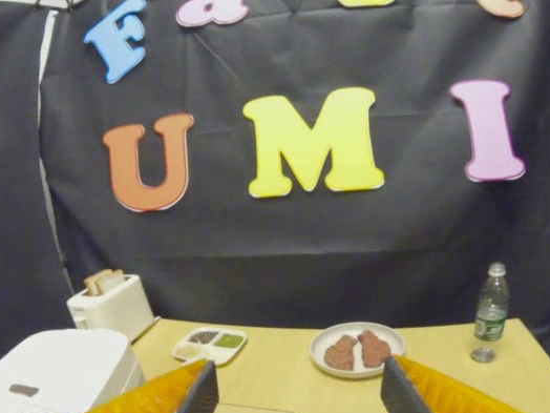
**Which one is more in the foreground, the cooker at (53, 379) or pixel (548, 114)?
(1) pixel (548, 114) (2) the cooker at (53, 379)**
(2) the cooker at (53, 379)

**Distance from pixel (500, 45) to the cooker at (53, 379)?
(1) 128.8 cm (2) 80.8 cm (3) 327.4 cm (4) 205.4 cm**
(1) 128.8 cm

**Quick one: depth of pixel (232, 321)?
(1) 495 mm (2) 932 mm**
(2) 932 mm

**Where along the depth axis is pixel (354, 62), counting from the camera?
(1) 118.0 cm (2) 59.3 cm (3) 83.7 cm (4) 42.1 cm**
(3) 83.7 cm

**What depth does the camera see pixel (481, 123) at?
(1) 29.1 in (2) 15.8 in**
(1) 29.1 in

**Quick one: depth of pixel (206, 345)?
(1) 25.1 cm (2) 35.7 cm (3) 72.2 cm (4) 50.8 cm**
(3) 72.2 cm

